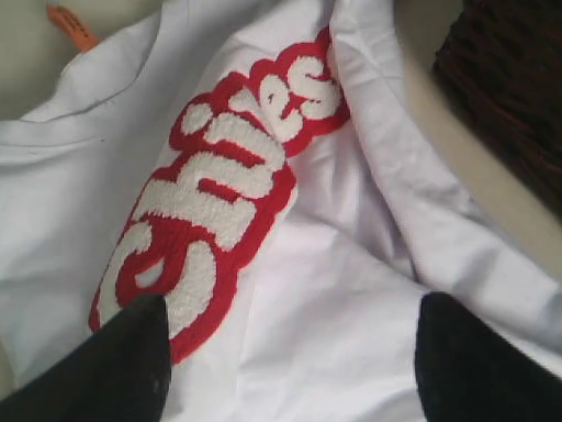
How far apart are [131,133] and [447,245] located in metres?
0.161

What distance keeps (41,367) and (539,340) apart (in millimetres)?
209

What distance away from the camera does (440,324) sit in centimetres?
10.4

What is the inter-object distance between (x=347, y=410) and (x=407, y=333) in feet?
0.130

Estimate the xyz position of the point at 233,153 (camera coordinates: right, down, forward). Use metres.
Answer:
(-0.019, -0.023, 0.211)

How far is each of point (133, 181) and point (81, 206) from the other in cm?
2.5

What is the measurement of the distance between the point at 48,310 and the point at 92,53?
5.02 inches

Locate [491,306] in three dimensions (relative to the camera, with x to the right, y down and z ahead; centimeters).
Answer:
(9.2, 4.1, 23.9)

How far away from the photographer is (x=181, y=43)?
28.3cm

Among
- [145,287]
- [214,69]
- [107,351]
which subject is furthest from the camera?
[214,69]

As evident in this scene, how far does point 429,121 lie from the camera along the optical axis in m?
0.335

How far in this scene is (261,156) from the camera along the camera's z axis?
213 millimetres

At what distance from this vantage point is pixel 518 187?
0.324 metres

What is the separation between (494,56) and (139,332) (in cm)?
22.8

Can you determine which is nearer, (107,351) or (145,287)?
(107,351)

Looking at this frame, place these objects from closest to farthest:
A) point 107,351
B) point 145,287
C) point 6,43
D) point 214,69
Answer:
point 107,351
point 145,287
point 214,69
point 6,43

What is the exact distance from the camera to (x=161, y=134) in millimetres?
269

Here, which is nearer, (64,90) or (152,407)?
(152,407)

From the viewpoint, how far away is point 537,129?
0.264 metres

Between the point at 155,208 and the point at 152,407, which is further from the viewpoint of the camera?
the point at 155,208

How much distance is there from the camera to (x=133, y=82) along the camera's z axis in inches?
10.85

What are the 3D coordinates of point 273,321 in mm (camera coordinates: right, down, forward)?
(-3, 46, 229)

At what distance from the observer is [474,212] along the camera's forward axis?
0.251 meters
